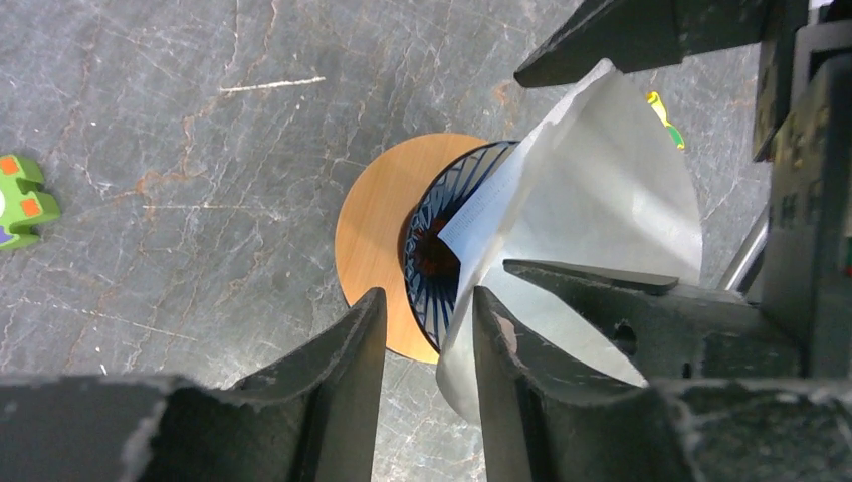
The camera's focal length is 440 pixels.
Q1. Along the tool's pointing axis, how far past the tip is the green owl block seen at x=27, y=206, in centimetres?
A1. 8.8 centimetres

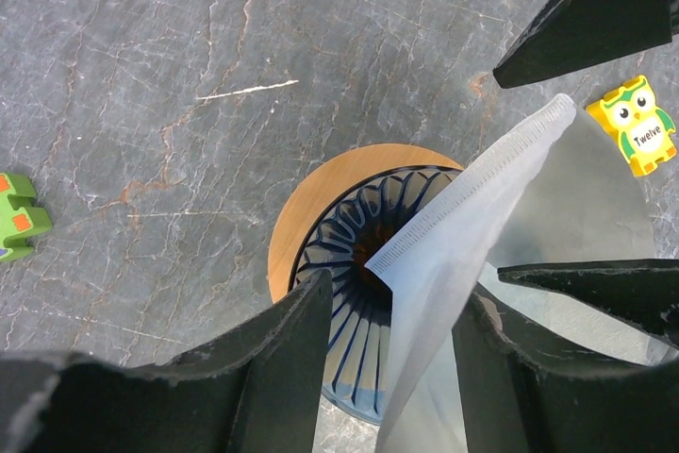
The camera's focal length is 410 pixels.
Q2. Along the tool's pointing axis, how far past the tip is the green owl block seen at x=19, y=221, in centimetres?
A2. 7.4 centimetres

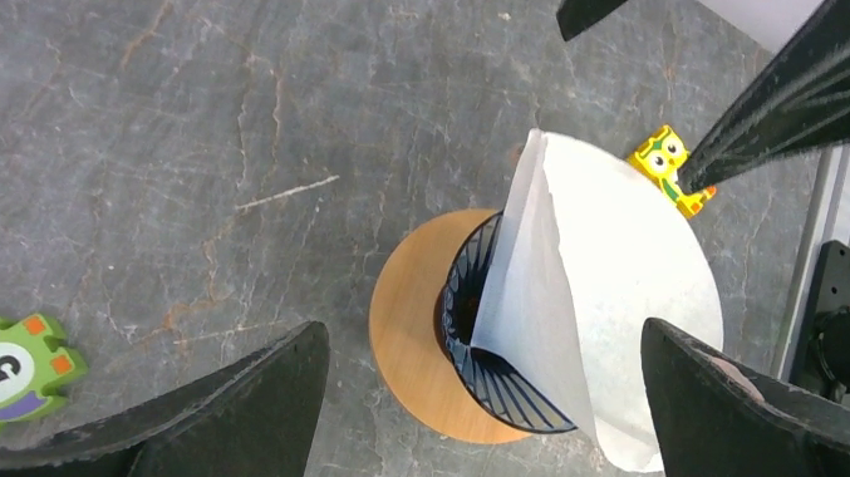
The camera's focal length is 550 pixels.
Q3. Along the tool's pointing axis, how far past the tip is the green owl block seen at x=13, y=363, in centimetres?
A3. 5.6 centimetres

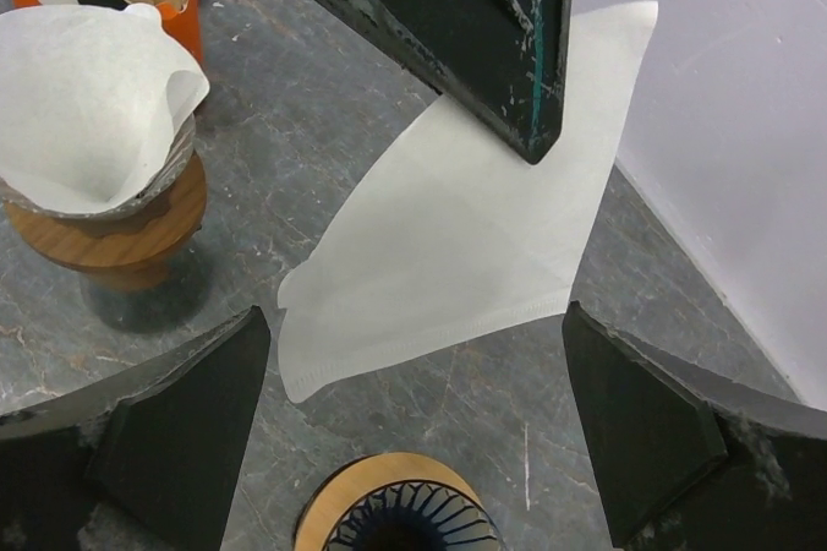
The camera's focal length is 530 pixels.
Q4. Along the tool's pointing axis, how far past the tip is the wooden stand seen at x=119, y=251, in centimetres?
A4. 9.7 centimetres

